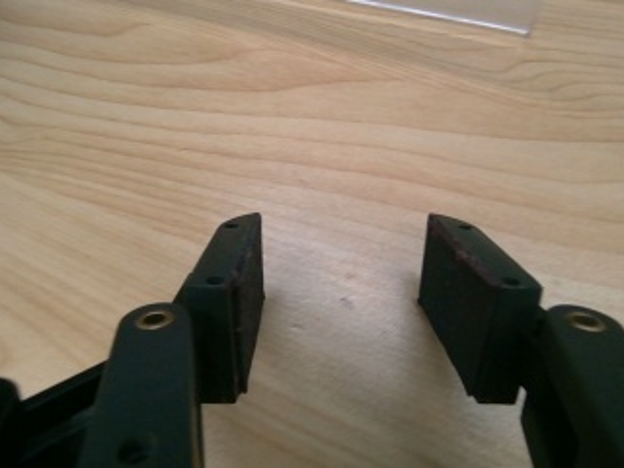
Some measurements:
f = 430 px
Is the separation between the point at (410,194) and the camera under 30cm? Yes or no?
Yes.
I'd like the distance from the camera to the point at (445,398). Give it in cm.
The point at (445,398) sits about 9.7cm away.
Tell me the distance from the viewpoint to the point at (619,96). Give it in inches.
5.6in.
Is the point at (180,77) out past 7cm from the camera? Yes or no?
Yes.
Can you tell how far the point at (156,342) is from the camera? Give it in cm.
The camera is 6.1cm from the point at (156,342).
